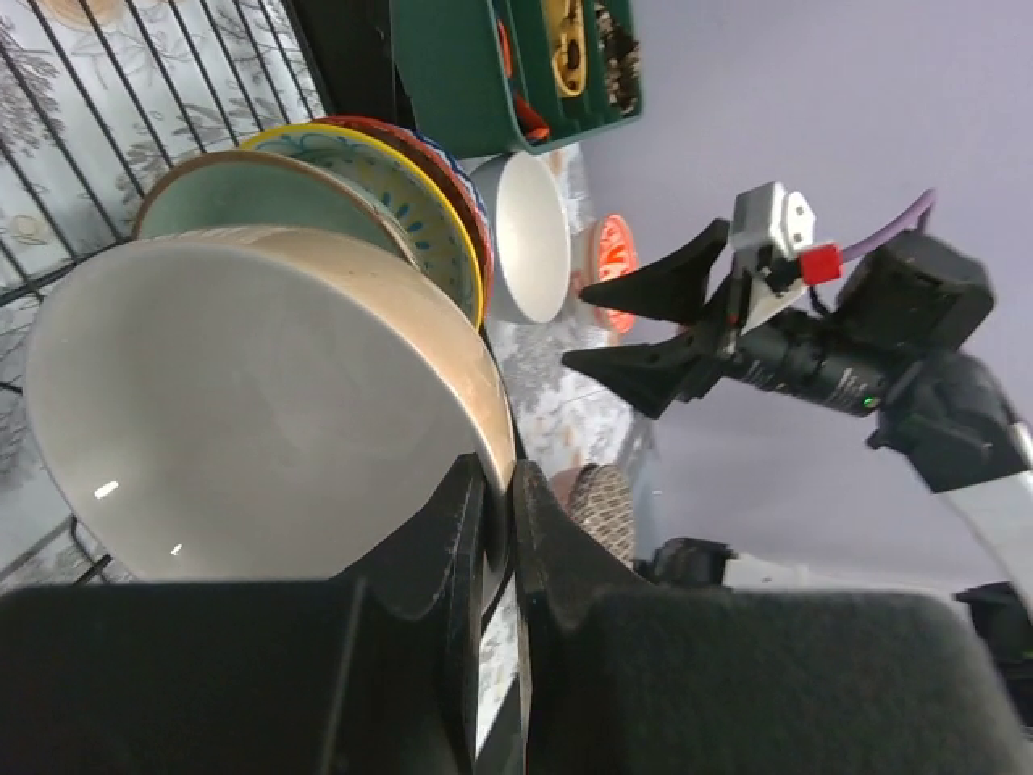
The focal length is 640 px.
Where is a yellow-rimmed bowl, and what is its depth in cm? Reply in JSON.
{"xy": [352, 154], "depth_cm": 22.9}
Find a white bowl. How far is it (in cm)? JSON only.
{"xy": [518, 186], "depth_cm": 44.3}
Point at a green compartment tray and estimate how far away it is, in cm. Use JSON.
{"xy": [460, 89], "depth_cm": 37.3}
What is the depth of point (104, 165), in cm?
24.3
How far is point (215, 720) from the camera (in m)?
0.029
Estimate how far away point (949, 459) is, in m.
0.392
